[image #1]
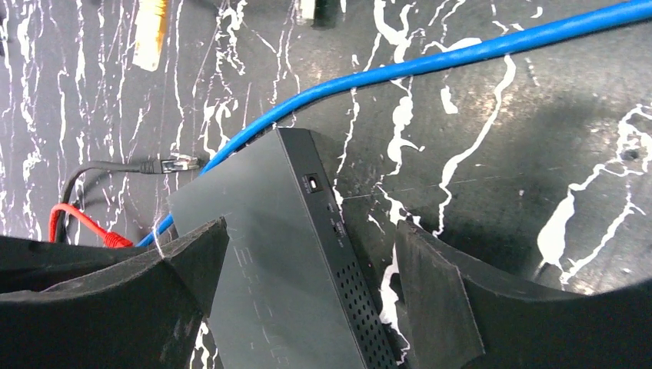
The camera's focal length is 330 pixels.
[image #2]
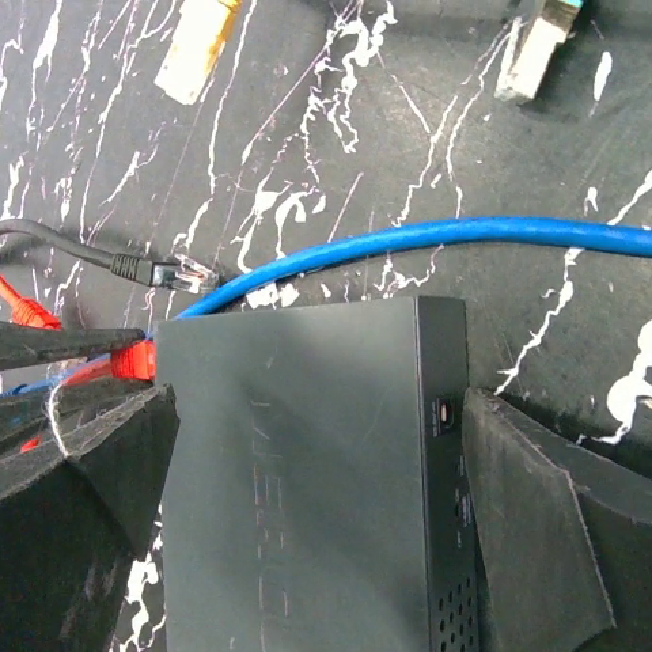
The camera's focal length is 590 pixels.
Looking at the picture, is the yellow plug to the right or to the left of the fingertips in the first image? left
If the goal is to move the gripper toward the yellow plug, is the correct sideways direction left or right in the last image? left
